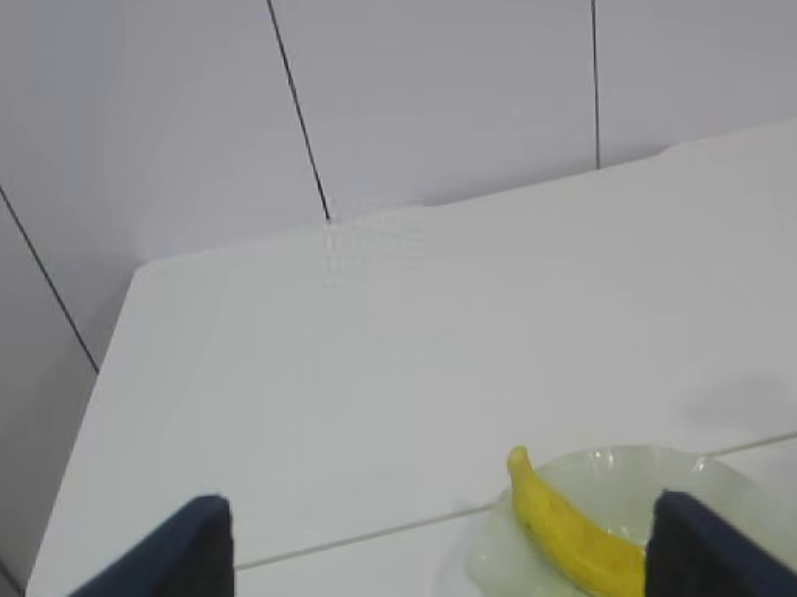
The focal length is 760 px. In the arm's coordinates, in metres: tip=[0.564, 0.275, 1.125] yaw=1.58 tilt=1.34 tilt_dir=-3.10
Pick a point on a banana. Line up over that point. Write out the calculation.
Banana: at (603, 565)
Spot straight below the gripper: below the image
Gap right in the image: about 0.075 m
Gap up in the image: about 0.259 m
Image right, in the arm's axes = (cos(yaw), sin(yaw)) = (cos(1.58), sin(1.58)) = (-0.009, 1.000)
Image up, in the arm's axes = (-sin(yaw), cos(yaw)) = (-1.000, -0.009)
Move = gap right * image right + gap up * image up = 0.075 * (-0.009, 1.000) + 0.259 * (-1.000, -0.009) = (-0.260, 0.073) m
Goal = tip + move = (0.564, 0.275) + (-0.260, 0.073) = (0.304, 0.348) m
Length of the move = sqrt((-0.260)^2 + 0.073^2) = 0.270 m
Lined up before moving (within 0.02 m)? 0.270 >= 0.02, so no
